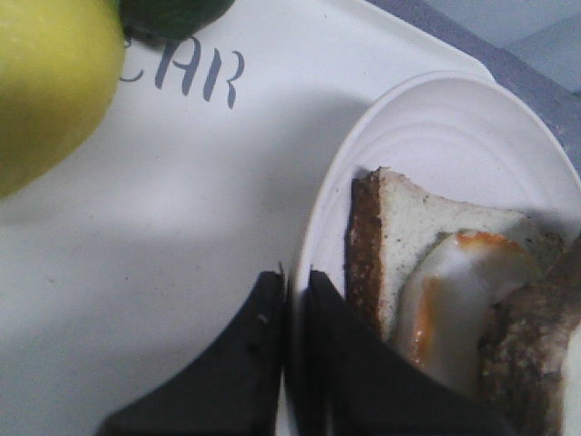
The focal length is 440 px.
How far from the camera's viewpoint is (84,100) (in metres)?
0.12

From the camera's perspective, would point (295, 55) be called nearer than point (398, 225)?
No

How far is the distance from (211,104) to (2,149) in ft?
0.35

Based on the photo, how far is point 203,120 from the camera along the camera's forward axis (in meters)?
0.20

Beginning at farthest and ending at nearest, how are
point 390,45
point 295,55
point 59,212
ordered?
point 390,45
point 295,55
point 59,212

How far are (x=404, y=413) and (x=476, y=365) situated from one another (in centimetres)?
11.6

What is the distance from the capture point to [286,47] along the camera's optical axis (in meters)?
0.24

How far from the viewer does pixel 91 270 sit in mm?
153

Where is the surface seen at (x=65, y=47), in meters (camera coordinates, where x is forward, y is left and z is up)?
(0.108, 0.054, 0.036)

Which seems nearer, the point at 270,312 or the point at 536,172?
the point at 270,312

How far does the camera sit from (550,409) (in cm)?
13.5

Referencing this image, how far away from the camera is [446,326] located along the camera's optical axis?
15.8 cm

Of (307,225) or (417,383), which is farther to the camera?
(307,225)

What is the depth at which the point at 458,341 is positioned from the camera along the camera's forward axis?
6.27 inches

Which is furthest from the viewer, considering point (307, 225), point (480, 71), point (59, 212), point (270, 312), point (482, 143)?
point (480, 71)

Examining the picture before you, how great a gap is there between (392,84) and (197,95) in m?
0.15

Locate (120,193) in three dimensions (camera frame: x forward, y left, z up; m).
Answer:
(0.165, 0.063, 0.002)

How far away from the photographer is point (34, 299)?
0.462 feet

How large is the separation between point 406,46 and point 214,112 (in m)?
0.16

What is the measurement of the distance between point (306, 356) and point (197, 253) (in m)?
0.09

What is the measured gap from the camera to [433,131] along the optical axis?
0.20 metres

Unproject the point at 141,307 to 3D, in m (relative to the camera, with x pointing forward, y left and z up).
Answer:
(0.160, 0.054, -0.039)
